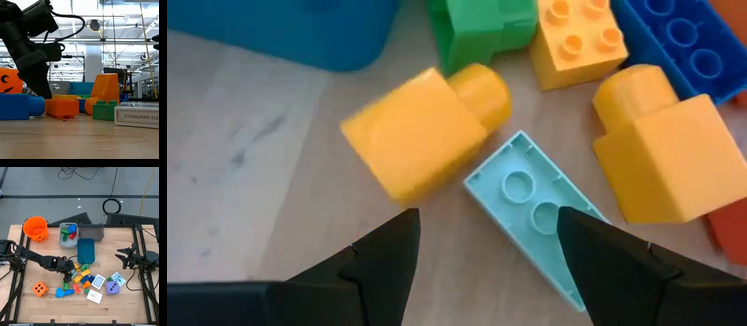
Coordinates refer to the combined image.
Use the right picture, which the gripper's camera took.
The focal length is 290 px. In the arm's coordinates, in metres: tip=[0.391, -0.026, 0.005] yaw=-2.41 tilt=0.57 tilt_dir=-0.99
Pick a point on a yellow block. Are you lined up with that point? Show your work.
Yellow block: pixel (425, 131)
Where the gripper would land: (481, 218)
Gap right in the picture ≈ -0.023 m
Gap up in the picture ≈ 0.029 m
Picture right, in the arm's axes = (cos(yaw), sin(yaw)) = (cos(-2.41), sin(-2.41)) = (-0.744, -0.668)
Picture up, in the arm's axes = (-sin(yaw), cos(yaw)) = (0.668, -0.744)
Move = gap right * picture right + gap up * picture up = -0.023 * (-0.744, -0.668) + 0.029 * (0.668, -0.744) = (0.036, -0.006) m
Goal = tip + move = (0.391, -0.026) + (0.036, -0.006) = (0.427, -0.032) m
Length of the move = sqrt(0.036^2 + (-0.006)^2) = 0.036 m
Lined up (within 0.02 m)? 0.036 >= 0.02, so no
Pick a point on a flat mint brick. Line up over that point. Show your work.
Flat mint brick: pixel (531, 213)
Where the gripper would land: (481, 218)
Gap right in the picture ≈ 0.018 m
Gap up in the picture ≈ 0.002 m
Picture right, in the arm's axes = (cos(yaw), sin(yaw)) = (cos(-2.41), sin(-2.41)) = (-0.744, -0.668)
Picture up, in the arm's axes = (-sin(yaw), cos(yaw)) = (0.668, -0.744)
Move = gap right * picture right + gap up * picture up = 0.018 * (-0.744, -0.668) + 0.002 * (0.668, -0.744) = (-0.012, -0.014) m
Goal = tip + move = (0.391, -0.026) + (-0.012, -0.014) = (0.379, -0.040) m
Length of the move = sqrt((-0.012)^2 + (-0.014)^2) = 0.018 m
Lined up before the move (within 0.02 m)? 0.018 < 0.02, so yes
